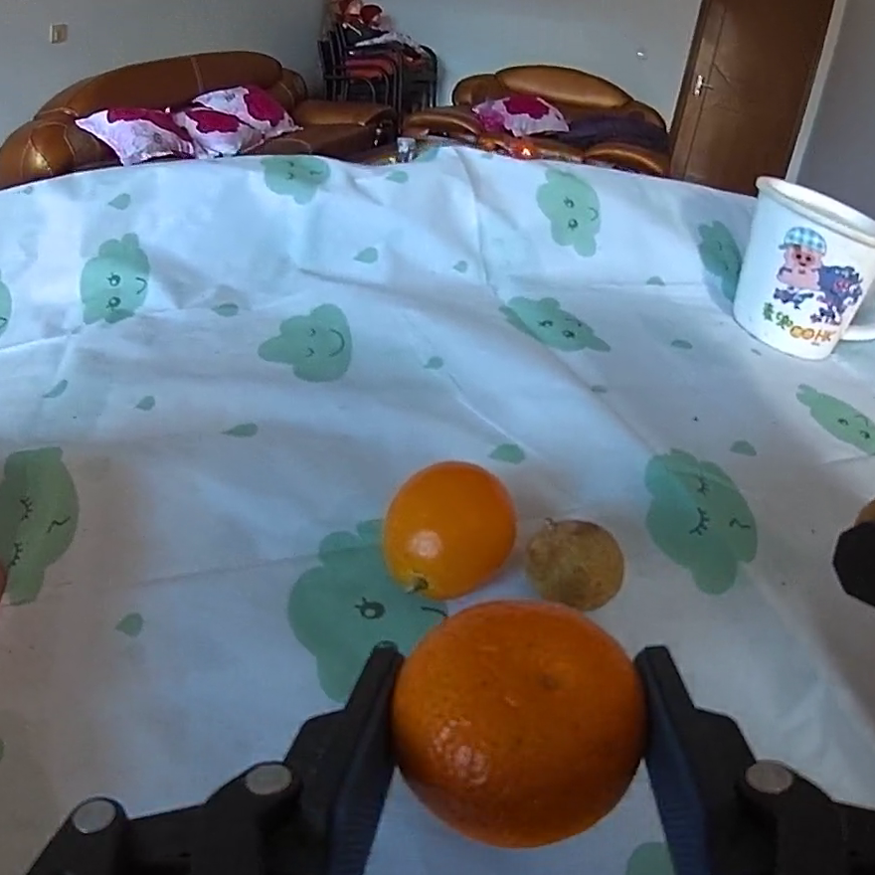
the smaller orange at (450, 528), width
I need it in meters. Tell me briefly.
I'd put it at 0.037 m.

checking depth order, the wooden door at (757, 69) or the tablecloth at (359, 297) nearer the camera? Tell me briefly.
The tablecloth, I think.

Depth of the dull brownish fruit at (575, 563) from the viewer? I need it in meters. Tell me briefly.
It's 0.164 m away.

checking depth order, the smaller orange at (450, 528) or the white cartoon mug at (811, 267) nearer the camera? Tell me briefly.
The closer one is the smaller orange.

